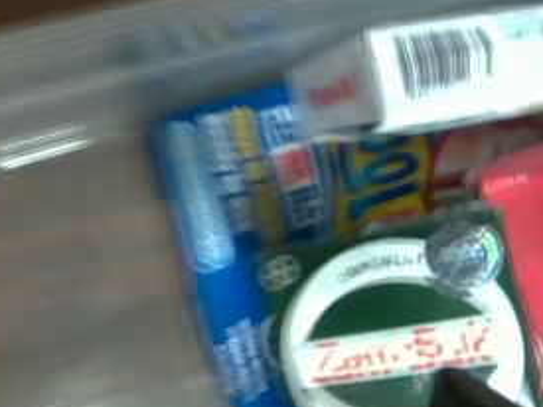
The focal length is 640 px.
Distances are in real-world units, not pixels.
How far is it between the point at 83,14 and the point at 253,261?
10.5cm

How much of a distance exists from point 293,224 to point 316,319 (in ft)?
0.122

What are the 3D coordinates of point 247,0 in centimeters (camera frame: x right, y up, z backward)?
(-0.9, 7.5, -23.5)

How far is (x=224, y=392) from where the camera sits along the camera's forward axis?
19.6cm

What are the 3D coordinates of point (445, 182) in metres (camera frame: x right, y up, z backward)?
(0.055, 0.007, -0.220)

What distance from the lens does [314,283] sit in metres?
0.171

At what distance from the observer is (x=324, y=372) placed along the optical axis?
17.3cm

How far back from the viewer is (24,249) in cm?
20.4

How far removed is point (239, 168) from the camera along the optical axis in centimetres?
19.6

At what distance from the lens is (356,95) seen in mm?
165

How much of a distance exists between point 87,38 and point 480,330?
0.500 feet

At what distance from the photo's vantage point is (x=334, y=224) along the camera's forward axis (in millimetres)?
205

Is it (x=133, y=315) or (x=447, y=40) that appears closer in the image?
(x=447, y=40)

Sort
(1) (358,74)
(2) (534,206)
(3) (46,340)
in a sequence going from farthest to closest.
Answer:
(3) (46,340) > (2) (534,206) > (1) (358,74)

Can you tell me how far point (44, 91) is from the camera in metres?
0.210

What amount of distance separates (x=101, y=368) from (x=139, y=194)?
60 mm

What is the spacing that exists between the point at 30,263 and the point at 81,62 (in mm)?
71

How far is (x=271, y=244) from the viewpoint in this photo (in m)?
0.197

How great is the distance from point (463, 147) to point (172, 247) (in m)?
0.102

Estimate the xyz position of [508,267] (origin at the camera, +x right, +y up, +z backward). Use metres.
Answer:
(0.056, -0.015, -0.165)

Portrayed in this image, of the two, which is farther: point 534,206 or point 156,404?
point 156,404

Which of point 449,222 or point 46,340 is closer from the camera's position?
point 449,222

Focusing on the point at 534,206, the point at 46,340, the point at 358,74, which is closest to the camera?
the point at 358,74
